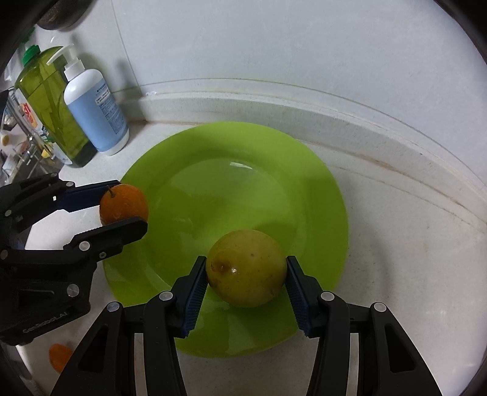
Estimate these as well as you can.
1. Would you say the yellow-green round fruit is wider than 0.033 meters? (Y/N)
Y
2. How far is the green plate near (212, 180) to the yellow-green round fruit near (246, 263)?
0.106 meters
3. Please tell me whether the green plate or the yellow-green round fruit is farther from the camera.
the green plate
